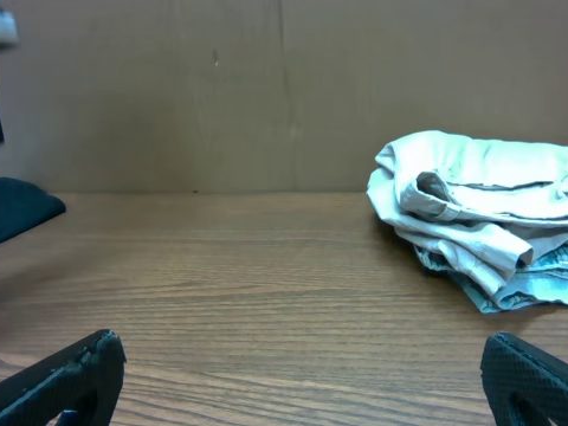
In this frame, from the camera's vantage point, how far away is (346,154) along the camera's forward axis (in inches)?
23.60

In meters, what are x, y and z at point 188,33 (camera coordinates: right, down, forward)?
(-0.133, -0.252, 0.542)

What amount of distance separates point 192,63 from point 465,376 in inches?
20.41

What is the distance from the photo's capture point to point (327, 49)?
0.522 m

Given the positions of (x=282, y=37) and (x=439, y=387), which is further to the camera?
(x=282, y=37)

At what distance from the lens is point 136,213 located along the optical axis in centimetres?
63.2

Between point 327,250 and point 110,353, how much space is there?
397mm

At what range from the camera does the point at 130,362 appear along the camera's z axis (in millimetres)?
343

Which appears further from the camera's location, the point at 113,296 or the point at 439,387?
the point at 113,296

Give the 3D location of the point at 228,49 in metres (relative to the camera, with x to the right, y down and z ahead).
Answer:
(-0.077, -0.231, 0.544)

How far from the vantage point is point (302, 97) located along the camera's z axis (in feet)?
1.850

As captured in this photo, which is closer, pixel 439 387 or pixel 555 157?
pixel 439 387

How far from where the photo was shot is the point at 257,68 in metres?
0.551

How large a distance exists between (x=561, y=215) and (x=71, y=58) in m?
0.673

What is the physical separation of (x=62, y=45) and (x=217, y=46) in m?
0.243

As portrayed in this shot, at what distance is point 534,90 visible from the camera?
50.5 cm

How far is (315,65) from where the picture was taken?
0.536 m
